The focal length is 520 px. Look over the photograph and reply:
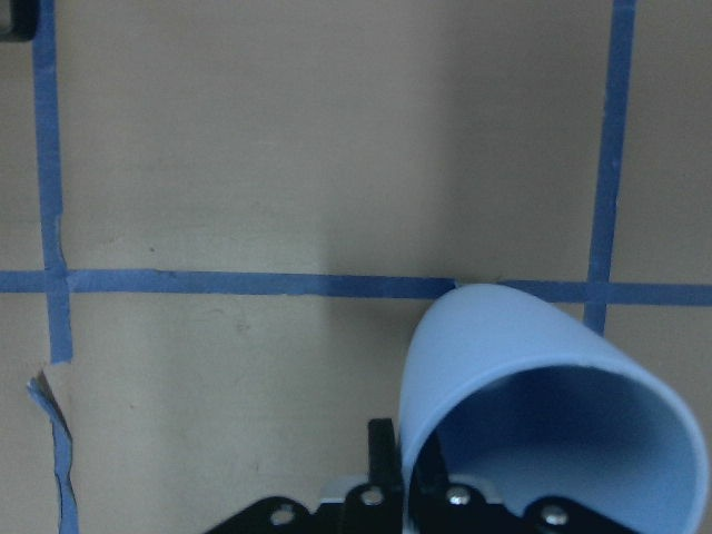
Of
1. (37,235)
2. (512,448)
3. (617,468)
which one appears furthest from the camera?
(37,235)

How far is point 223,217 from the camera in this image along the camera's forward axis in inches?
8.91

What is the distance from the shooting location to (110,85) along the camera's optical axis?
21.8 cm

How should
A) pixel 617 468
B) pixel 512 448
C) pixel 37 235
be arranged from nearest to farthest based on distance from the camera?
pixel 617 468 → pixel 512 448 → pixel 37 235

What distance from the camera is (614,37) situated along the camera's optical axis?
0.716 ft

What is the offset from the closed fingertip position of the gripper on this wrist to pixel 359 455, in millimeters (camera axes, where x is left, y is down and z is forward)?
(12, 30, 82)

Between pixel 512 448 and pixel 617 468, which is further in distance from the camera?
pixel 512 448

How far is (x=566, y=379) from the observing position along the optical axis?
0.687ft

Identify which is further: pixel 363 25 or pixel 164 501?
pixel 164 501

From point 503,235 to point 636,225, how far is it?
6.0 cm

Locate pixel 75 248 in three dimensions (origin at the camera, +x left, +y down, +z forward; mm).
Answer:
(125, -9, 227)

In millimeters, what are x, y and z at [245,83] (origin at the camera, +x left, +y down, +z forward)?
(48, -79, 219)

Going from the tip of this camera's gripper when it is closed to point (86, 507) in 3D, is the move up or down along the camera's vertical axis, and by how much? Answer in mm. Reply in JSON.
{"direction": "down", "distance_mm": 56}

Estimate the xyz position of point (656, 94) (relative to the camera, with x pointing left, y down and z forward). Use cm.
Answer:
(-12.8, -7.6, 22.2)

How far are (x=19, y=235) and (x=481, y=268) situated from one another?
204mm

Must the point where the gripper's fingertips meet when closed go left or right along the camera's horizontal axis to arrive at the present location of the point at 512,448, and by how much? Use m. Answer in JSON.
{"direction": "right", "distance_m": 0.048}

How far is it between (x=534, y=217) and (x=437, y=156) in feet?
0.167

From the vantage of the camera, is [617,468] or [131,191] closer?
[617,468]

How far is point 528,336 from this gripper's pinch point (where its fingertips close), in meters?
0.055

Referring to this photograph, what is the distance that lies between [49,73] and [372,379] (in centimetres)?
19.2

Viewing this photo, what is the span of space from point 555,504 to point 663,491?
0.241 feet

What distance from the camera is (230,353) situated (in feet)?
0.770

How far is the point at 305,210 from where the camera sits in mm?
226

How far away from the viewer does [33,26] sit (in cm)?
21.3

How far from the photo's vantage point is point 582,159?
0.225 m

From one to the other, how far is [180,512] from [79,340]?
94mm

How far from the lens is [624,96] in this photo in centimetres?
22.2
